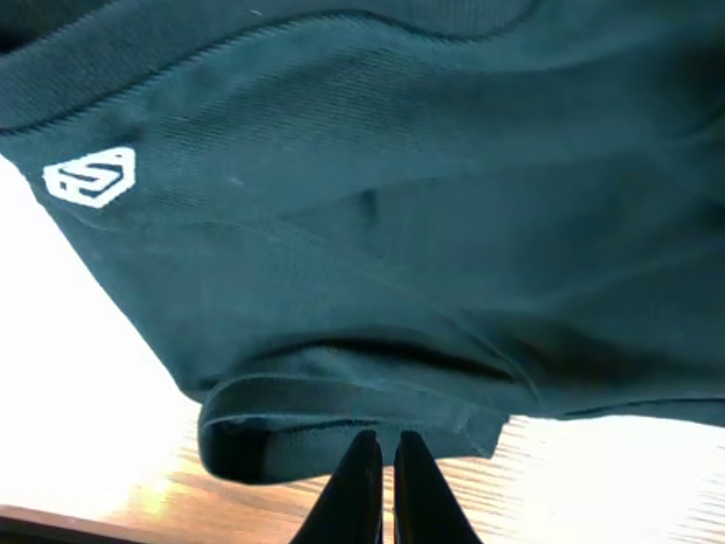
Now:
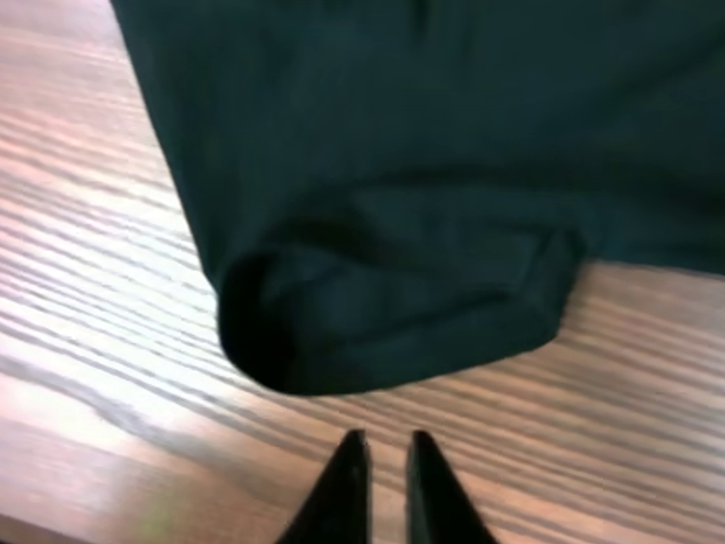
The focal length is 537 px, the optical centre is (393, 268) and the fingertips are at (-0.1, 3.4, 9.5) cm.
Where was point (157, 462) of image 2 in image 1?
[162, 486]
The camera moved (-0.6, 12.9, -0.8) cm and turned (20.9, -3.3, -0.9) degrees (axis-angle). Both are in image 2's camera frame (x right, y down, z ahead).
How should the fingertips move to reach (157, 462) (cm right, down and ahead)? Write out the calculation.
Same point in image 1: (162, 486)
Lens distortion: small
With the camera's turn undone = (162, 486) rotated by (-20.9, 3.3, 0.9) degrees = (138, 753)
Disparity in y = 753 - 462 = 291 px
Pixels from centre = 753 - 268 = 485 px
Depth = (focal length * move down - pixels from centre * move ahead) / disparity = (537 * 12.9 - 485 * (-0.8)) / 291 = (6927.3 - (-388)) / 291 = 7315.3 / 291 = 25.1 cm
Right of the camera ~ -11.2 cm
Down from the camera ~ 9.2 cm
From the fingertips = (right, down, depth) - fingertips = (-11.2, 9.2, 25.1) - (-0.1, 3.4, 9.5) = (-11.1, 5.8, 15.6) cm
Would closing now pinch that exact spot? no
